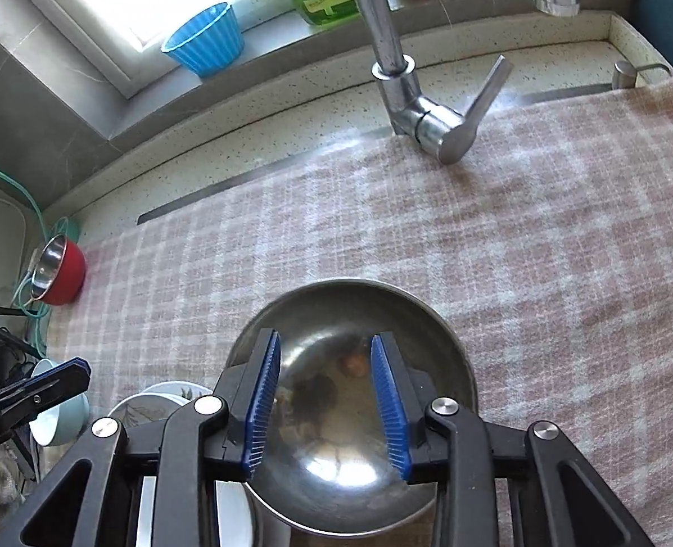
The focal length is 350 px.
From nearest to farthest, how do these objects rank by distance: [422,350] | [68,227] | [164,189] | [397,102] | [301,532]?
[422,350] → [301,532] → [397,102] → [164,189] → [68,227]

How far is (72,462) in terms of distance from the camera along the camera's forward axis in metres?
0.052

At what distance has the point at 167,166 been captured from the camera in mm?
486

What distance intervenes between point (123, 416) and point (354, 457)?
20.7cm

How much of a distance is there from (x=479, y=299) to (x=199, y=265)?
0.857 ft

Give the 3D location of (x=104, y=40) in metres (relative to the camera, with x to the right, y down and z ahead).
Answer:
(-0.376, -0.373, 0.372)

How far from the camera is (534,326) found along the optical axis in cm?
20.9

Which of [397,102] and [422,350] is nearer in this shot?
[422,350]

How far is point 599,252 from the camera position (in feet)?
0.675

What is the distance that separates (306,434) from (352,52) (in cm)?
40.3

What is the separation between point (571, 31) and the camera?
292mm

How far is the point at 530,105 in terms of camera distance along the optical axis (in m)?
0.268

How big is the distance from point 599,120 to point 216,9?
1.619 ft

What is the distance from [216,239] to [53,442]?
0.309m

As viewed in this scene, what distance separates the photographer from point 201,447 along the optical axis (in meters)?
0.065

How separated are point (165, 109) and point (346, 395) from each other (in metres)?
0.452

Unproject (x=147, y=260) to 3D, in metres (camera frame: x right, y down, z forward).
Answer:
(-0.224, -0.014, 0.368)

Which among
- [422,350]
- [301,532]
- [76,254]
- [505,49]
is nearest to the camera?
[422,350]

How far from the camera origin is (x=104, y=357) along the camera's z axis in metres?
0.339

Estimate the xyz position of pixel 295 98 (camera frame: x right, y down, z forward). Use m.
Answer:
(-0.053, -0.229, 0.413)

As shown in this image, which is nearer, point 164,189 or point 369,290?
point 369,290

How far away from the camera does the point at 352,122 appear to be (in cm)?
37.8

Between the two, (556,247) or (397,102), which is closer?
(556,247)
